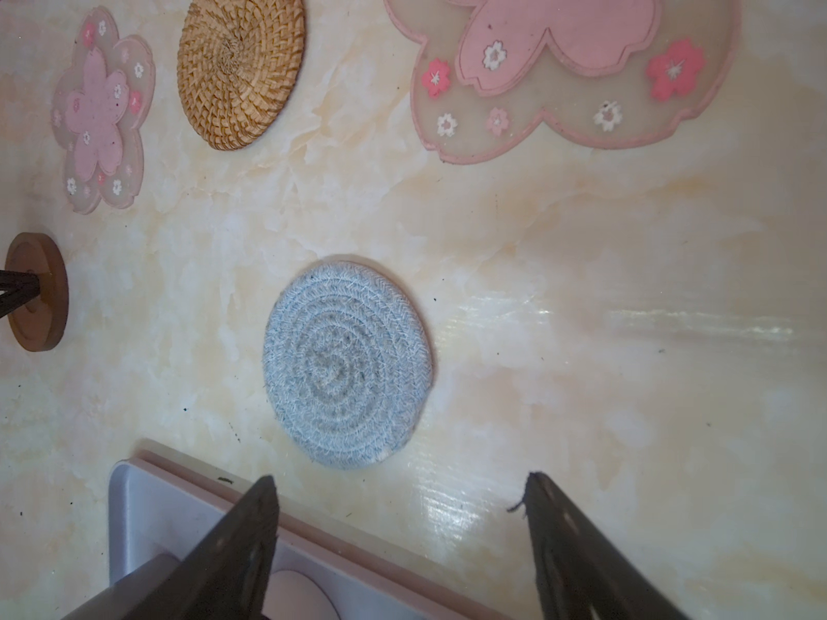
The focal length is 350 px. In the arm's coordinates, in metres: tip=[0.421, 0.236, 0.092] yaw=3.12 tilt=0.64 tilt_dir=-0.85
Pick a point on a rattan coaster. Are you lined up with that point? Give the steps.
Rattan coaster: at (241, 70)
Spot straight below the gripper: (469, 409)
Offset right in the picture: about -0.137 m
Offset up in the picture: about 0.177 m
Picture right, in the arm's axes = (cos(yaw), sin(yaw)) = (cos(3.12), sin(3.12)) = (-1.000, 0.022)
Picture up, in the arm's axes = (-sin(yaw), cos(yaw)) = (-0.022, -1.000)
Move = offset right * picture right + offset up * picture up = -0.137 * (-1.000, 0.022) + 0.177 * (-0.022, -1.000) = (0.133, -0.180) m
Goal = tip + move = (0.421, 0.236) + (0.133, -0.180) = (0.554, 0.056) m
Distance to move = sqrt(0.133^2 + (-0.180)^2) = 0.224 m
Lined up (within 0.02 m)? 0.224 >= 0.02, so no
